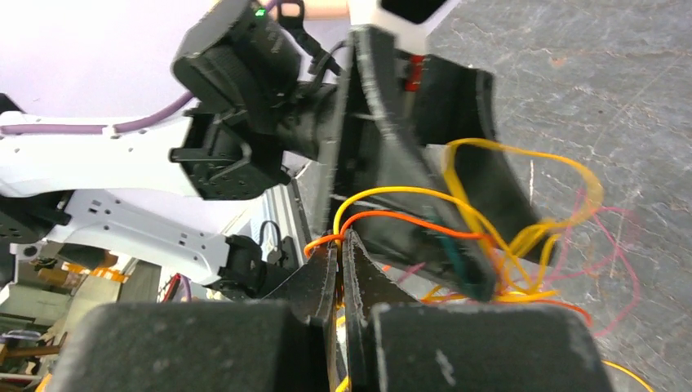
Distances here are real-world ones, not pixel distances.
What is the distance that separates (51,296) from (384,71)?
16.712 feet

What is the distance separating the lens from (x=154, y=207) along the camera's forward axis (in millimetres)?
798

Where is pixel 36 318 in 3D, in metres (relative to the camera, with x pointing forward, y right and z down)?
(3.749, -3.303, 1.303)

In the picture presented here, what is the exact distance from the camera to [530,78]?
1.439 feet

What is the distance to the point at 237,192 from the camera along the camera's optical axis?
28.8 centimetres

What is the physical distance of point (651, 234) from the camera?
0.291 m

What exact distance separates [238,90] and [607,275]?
0.331 metres

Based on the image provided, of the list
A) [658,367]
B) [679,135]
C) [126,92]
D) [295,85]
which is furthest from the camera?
[126,92]

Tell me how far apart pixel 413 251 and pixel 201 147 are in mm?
198

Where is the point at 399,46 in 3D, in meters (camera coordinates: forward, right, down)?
(0.196, 0.031, -0.084)

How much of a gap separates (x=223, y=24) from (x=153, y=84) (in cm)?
52.4

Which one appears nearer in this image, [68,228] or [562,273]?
[562,273]

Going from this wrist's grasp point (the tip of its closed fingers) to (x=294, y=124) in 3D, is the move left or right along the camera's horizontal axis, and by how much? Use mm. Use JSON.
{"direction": "left", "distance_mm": 32}

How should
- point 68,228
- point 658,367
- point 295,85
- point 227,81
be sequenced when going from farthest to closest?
1. point 68,228
2. point 658,367
3. point 295,85
4. point 227,81

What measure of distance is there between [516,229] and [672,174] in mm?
211

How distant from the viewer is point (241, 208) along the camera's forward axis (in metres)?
0.867

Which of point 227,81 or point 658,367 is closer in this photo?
point 227,81

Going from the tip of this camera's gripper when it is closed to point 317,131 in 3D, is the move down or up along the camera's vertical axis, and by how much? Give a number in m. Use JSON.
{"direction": "up", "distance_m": 0.059}

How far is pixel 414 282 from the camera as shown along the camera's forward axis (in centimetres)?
43.7

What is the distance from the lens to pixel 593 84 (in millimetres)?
378

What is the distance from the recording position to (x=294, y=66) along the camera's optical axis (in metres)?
0.225

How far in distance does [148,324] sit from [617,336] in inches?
14.04

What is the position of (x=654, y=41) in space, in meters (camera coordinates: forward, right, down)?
(0.352, 0.313, -0.156)

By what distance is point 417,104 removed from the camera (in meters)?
0.201

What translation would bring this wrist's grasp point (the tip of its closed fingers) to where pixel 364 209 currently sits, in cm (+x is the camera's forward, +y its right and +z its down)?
(2.0, 1.1, -1.1)

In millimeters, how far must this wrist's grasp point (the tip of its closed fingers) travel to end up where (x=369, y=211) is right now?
25

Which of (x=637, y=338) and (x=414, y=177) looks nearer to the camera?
(x=414, y=177)
